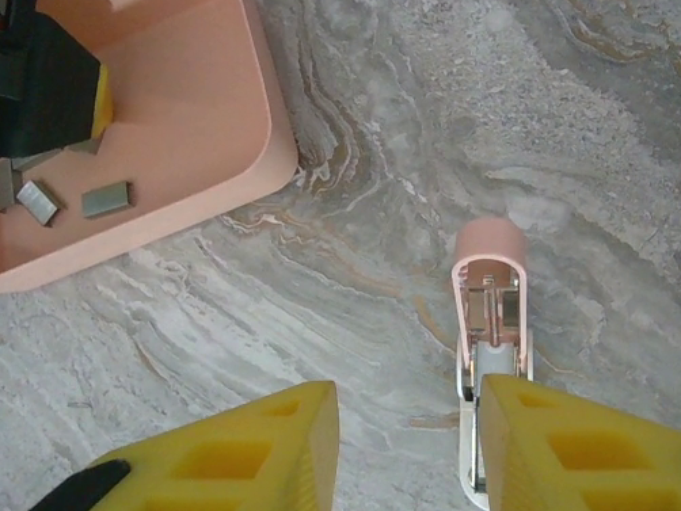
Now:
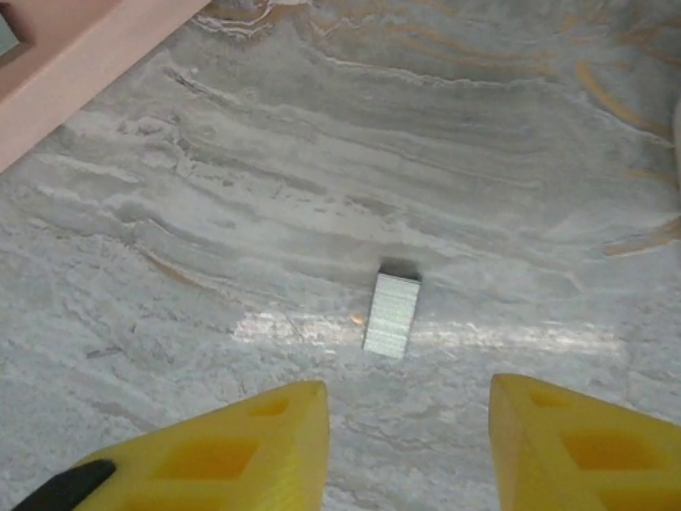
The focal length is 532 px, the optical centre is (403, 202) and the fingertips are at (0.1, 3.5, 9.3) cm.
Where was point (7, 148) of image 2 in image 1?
[92, 257]
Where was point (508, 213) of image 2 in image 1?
[356, 378]
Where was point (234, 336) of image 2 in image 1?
[164, 417]
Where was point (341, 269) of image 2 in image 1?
[247, 387]
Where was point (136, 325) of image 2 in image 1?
[108, 391]
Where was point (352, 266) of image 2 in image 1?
[254, 388]
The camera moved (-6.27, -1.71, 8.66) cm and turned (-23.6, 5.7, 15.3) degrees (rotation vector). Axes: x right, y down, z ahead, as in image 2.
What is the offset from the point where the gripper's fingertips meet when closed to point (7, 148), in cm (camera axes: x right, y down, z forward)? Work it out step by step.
In image 1: (92, 257)
Lens distortion: too large to triangulate
Estimated depth ≈ 14.9 cm
Right of the camera ≈ -11.3 cm
Down from the camera ≈ -1.5 cm
Offset = (right, down, depth) − fingertips = (-11.3, -1.5, 14.9) − (0.1, 3.5, 9.3) = (-11.4, -5.0, 5.6) cm
Between the fingers? no
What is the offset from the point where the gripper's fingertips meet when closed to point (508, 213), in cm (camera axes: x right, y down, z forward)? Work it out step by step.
In image 1: (356, 378)
Lens distortion: small
Corrected for the turn = (356, 378) rotated by (23.6, -5.7, -15.3) degrees = (323, 169)
Shift in x = 323 − 508 = -185 px
Pixels from centre = 323 − 403 = -80 px
Depth = (focal length × move right − pixels from centre × move ahead) ÷ shift = (532 × (-6.27) − (-80) × 8.66) ÷ (-185) = (-3335.64 − (-692.8)) ÷ (-185) = -2642.84 ÷ (-185) = 14.3 cm
Right of the camera = (x − centre x) × depth ÷ focal length = (508 − 403) × 14.3 ÷ 532 = 2.8 cm
Down from the camera = (y − centre y) × depth ÷ focal length = (213 − 202) × 14.3 ÷ 532 = 0.3 cm
Offset = (right, down, depth) − fingertips = (2.8, 0.3, 14.3) − (0.1, 3.5, 9.3) = (2.7, -3.2, 5.0) cm
Between the fingers? no
